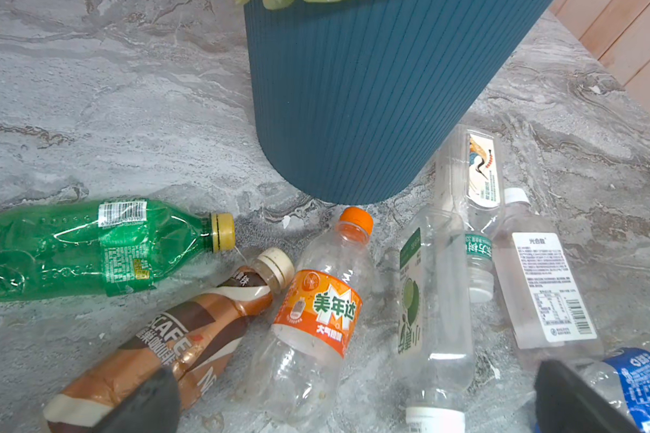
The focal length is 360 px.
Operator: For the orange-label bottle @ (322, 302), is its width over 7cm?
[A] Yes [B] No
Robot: B
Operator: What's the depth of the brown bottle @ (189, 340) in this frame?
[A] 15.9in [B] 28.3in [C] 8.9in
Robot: C
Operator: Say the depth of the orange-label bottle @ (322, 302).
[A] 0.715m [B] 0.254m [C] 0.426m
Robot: B
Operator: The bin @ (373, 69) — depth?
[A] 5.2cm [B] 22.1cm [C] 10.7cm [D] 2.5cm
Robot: B
